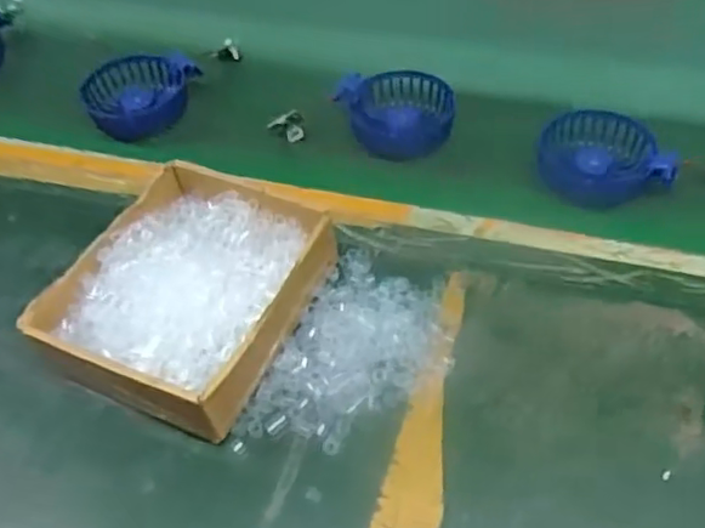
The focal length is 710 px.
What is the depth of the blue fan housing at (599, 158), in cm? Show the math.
Edge pixels: (536, 161), (678, 162)
Real size ≈ 11.3 cm
Size in pixels = √((678 − 536)² + (162 − 161)²) = 142 px
Distance = focal length × real size / size in pixels = 710 × 11.3 / 142 = 56.5 cm
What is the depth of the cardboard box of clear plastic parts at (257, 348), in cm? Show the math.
Edge pixels: (243, 184), (110, 398)
Real size ≈ 17.3 cm
Size in pixels = √((243 − 110)² + (398 − 184)²) = 252 px
Distance = focal length × real size / size in pixels = 710 × 17.3 / 252 = 48.7 cm
